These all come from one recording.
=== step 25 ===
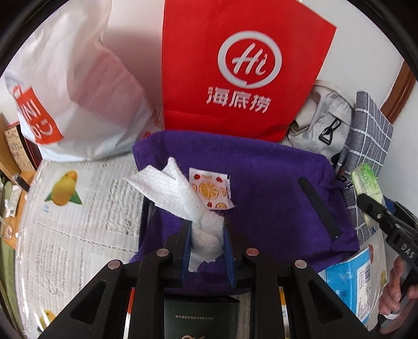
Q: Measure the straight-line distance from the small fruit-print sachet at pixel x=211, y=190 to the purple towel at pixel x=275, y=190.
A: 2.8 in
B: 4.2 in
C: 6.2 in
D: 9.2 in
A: B
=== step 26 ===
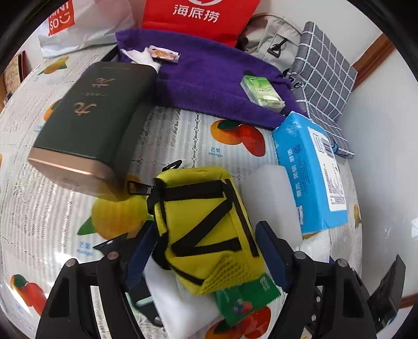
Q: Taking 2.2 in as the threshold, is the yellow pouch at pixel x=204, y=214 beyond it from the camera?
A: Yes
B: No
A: A
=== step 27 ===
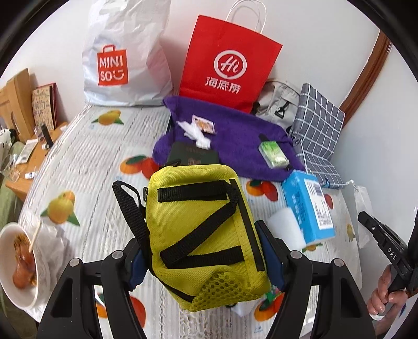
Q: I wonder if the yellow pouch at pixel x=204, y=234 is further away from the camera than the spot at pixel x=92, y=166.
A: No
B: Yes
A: A
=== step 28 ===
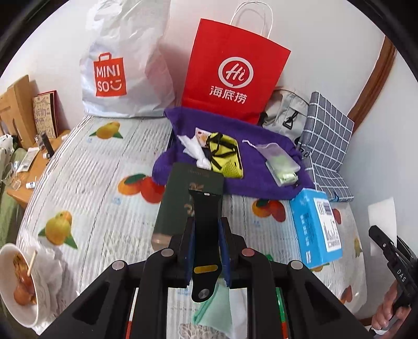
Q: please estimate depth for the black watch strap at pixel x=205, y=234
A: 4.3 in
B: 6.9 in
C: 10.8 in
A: A
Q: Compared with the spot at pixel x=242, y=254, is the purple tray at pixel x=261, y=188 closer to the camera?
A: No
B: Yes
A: A
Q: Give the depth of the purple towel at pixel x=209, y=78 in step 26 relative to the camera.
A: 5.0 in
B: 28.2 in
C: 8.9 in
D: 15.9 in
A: C
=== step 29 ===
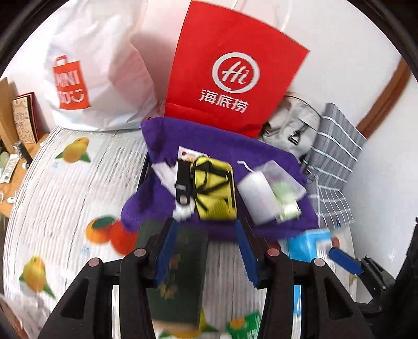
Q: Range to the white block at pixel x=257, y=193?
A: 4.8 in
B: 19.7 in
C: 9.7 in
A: C
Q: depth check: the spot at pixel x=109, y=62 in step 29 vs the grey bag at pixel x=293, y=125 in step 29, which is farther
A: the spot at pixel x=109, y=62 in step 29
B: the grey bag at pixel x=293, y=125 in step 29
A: B
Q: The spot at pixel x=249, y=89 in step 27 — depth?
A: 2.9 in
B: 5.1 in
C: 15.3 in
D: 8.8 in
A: C
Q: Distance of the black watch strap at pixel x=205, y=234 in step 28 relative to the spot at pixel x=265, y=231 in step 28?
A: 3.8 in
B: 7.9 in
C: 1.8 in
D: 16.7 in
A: B
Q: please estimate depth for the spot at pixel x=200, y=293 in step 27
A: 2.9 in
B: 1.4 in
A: A
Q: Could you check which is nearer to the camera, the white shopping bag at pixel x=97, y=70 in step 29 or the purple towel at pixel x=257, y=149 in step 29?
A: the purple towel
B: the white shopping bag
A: B
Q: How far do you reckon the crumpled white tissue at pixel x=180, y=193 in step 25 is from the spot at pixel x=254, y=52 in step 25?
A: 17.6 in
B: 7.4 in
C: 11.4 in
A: B
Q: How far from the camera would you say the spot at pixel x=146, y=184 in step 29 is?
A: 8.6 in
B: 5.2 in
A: A
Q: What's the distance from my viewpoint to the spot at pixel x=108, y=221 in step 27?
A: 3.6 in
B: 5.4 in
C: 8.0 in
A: C
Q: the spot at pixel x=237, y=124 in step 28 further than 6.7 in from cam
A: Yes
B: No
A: A
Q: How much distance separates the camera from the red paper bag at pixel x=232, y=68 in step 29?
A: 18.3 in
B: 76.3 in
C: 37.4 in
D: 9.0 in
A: D
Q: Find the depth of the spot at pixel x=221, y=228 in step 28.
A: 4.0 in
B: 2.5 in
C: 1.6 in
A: A
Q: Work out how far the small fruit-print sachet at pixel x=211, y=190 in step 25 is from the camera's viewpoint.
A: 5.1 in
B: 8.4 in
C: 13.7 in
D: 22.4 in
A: B
